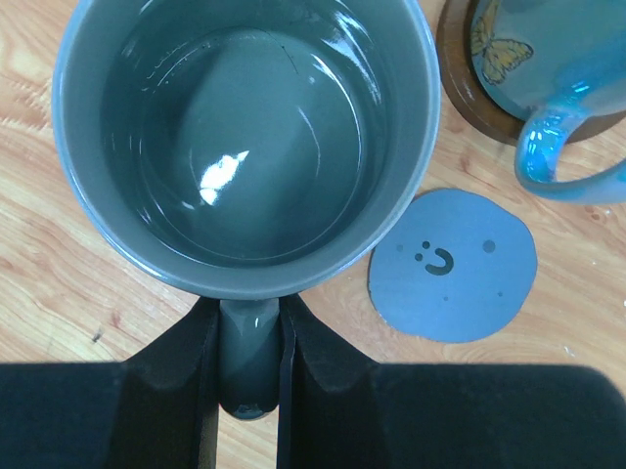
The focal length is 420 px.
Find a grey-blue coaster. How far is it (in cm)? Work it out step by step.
Location: (453, 259)
Edge pixels: (421, 336), (485, 198)
Size in the image = sqrt((485 - 421)^2 + (336 - 198)^2) = 152 px
True size: about 8.1 cm
Distance = focal length * true size / size in the image = 420 * 8.1 / 152 = 22.4 cm
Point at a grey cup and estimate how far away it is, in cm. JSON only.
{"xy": [245, 109], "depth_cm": 12.8}
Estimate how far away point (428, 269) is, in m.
0.226
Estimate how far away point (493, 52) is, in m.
0.190
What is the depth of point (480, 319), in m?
0.227
